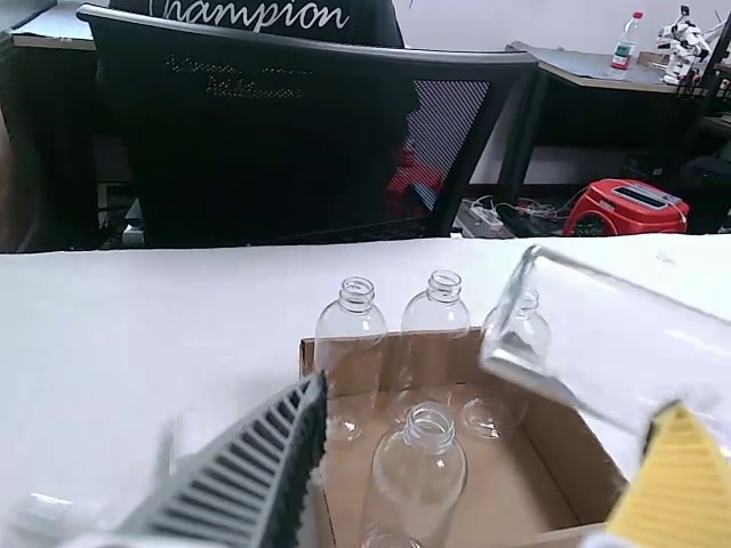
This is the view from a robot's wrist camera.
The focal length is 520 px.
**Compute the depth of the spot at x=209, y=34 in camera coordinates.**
about 0.566 m

